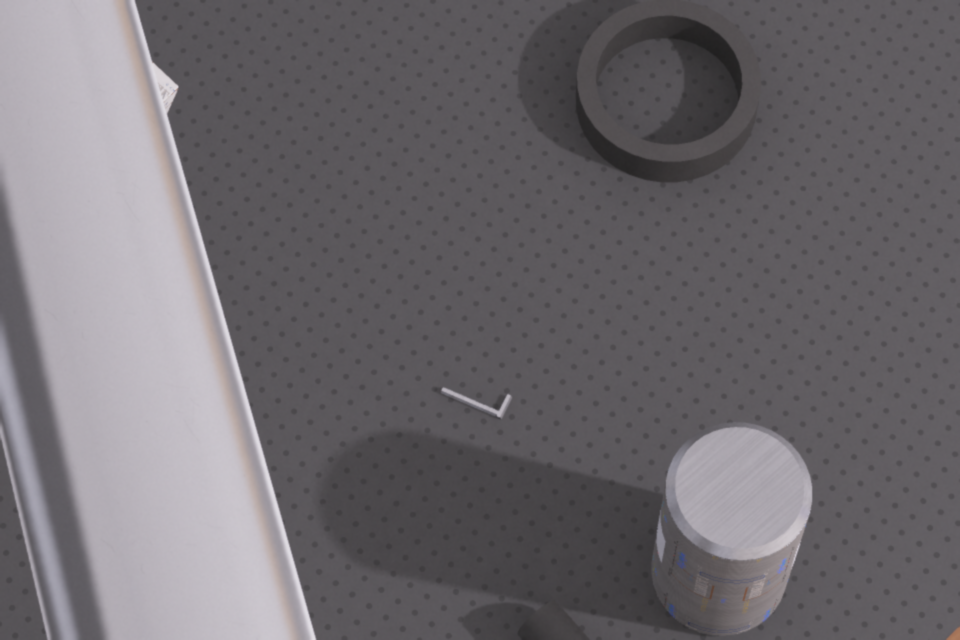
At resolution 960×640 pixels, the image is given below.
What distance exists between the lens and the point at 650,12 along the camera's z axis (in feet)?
4.774

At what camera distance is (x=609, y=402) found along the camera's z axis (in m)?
1.393

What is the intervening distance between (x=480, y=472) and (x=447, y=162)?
17.3 cm

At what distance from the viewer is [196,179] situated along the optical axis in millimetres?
1443

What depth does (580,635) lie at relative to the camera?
1.321 meters

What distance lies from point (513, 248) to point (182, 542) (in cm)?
63.4

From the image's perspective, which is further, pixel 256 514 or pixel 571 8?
pixel 571 8

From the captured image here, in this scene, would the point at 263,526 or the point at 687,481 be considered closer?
the point at 263,526

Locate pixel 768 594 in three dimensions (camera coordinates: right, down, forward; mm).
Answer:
(135, 128, 1299)

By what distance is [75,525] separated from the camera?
82.0 centimetres

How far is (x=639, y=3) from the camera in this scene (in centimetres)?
145.7

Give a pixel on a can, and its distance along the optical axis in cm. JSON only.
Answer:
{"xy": [729, 527], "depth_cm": 123.7}

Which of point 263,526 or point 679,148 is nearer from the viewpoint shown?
point 263,526

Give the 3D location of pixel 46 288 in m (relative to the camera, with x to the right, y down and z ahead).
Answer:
(-0.134, -0.010, 0.856)

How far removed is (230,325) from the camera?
4.625 ft

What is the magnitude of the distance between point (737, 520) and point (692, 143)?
0.259m

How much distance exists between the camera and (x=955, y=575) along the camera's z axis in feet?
4.450

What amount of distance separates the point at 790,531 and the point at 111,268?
0.470 meters
